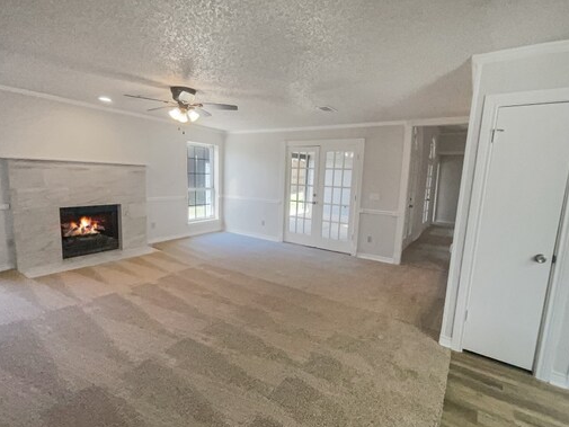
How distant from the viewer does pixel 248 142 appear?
259 inches

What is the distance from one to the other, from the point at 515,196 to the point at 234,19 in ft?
8.13

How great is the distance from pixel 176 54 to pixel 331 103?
2.12m

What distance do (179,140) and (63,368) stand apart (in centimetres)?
473

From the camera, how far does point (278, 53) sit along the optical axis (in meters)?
2.33

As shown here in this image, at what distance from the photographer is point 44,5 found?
179 cm

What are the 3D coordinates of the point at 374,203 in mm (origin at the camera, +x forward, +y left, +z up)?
(5238, -1682, 187)

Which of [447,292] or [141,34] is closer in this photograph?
[141,34]

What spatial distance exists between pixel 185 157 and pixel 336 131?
3.24m

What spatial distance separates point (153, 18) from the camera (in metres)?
1.89

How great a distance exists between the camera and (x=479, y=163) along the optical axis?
2.34 meters

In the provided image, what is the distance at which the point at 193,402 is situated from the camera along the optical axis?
1.84 metres

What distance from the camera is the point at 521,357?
231 centimetres

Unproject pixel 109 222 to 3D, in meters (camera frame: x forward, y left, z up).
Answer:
(5.00, 3.11, -0.16)

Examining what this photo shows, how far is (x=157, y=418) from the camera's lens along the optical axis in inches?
67.2

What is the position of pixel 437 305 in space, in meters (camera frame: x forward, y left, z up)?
(3.40, -1.86, -1.12)

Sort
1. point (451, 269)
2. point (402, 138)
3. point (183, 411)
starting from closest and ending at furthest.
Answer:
point (183, 411) → point (451, 269) → point (402, 138)

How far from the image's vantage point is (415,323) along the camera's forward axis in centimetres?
297

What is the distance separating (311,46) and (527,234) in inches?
88.7

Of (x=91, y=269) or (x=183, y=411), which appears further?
(x=91, y=269)

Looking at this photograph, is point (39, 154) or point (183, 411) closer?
point (183, 411)

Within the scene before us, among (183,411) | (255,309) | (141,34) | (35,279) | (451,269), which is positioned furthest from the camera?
(35,279)

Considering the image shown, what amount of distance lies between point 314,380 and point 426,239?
5966 millimetres
